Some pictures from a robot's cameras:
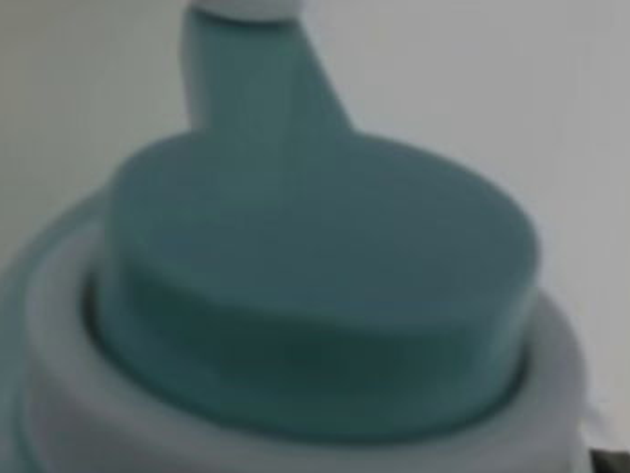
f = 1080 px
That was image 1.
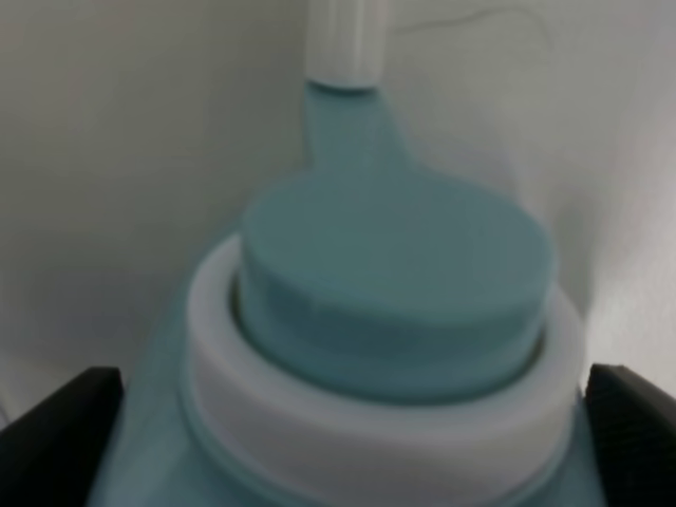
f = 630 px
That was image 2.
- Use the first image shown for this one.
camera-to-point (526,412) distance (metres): 0.339
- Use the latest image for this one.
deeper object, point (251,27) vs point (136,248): point (136,248)
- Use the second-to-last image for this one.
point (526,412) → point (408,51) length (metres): 0.116
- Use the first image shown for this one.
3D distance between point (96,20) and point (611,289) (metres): 0.178
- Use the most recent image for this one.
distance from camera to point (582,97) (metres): 0.104
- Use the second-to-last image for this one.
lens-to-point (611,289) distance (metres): 0.337
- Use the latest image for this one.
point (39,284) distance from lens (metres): 0.131
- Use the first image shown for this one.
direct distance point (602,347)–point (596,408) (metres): 0.019
